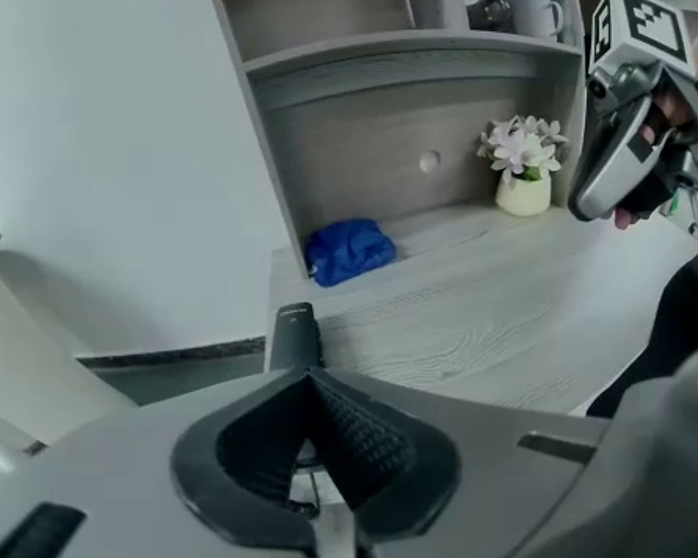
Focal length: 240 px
(1) How far from the camera would you say the telephone at column 292, row 334 is?
Solution: Roughly 0.260 m
(2) Tell me whether the spot at column 327, row 173 is closer to the camera than the spot at column 182, row 262. True or false?
Solution: True
(3) Can you tell how far the spot at column 413, row 336 is from the camera?
Solution: Roughly 0.310 m
(4) How distant is the spot at column 413, row 336 from the telephone at column 292, row 334?
Solution: Roughly 0.154 m
(5) I'd like the distance from the camera to the spot at column 210, row 96.
Solution: Roughly 0.312 m
(6) Checking: how far is the spot at column 185, row 72 from my camera right now?
Solution: Roughly 0.270 m
